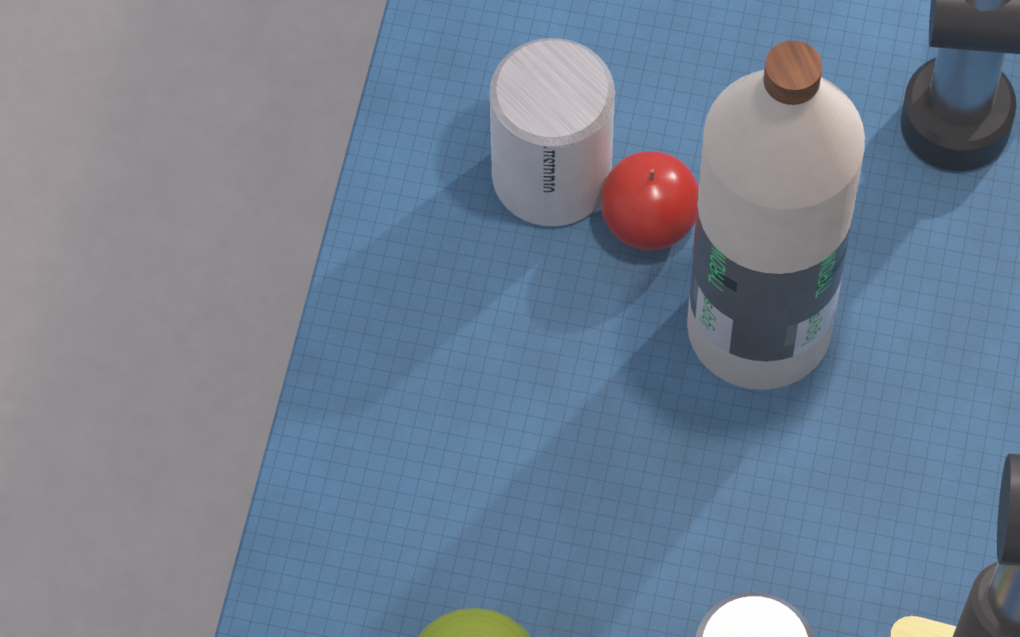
What is the depth value of the point at column 361, row 35?
1: 6.3 ft
2: 3.7 ft
3: 10.6 ft
4: 18.0 ft
3
Checking: how far is the can at column 551, row 130 from the bottle at column 773, row 220?
1: 1.1 ft
2: 0.7 ft
2
What is the distance between the camera and the bottle at column 773, row 220?
1: 6.0 ft
2: 11.3 ft
1
the depth at the can at column 551, row 130?
1: 6.5 ft
2: 4.1 ft
1
What's the depth of the point at column 385, row 129 in this frame?
1: 6.9 ft
2: 4.2 ft
3: 11.4 ft
1
Find the real distance, not the image one, between the point at column 763, row 403 and the point at column 279, row 28.
1: 2.6 ft
2: 4.3 ft
2
From the camera's viewpoint, is the point at column 763, row 403 closer in than the point at column 58, row 100?
1: No
2: Yes
2
